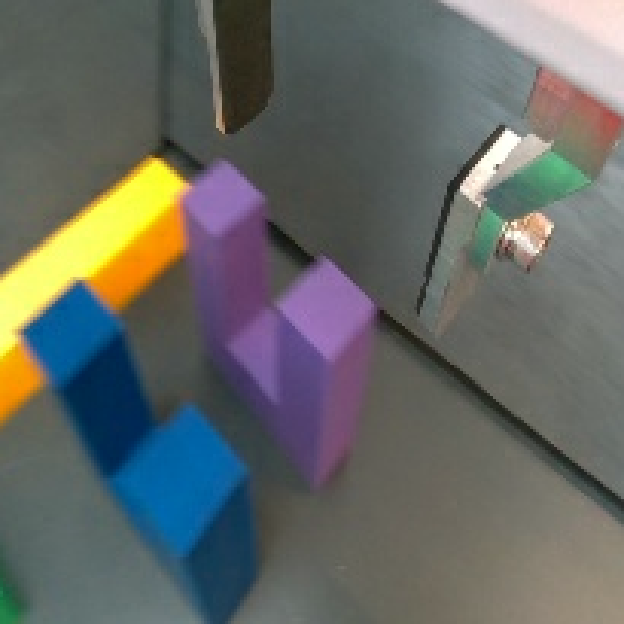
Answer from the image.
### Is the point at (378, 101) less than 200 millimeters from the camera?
No.

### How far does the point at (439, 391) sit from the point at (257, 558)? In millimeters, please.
133 millimeters.

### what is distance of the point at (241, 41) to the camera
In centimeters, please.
13 centimeters.

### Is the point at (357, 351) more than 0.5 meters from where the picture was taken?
No.

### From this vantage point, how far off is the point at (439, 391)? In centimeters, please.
30 centimeters.

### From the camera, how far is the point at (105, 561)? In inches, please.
10 inches.

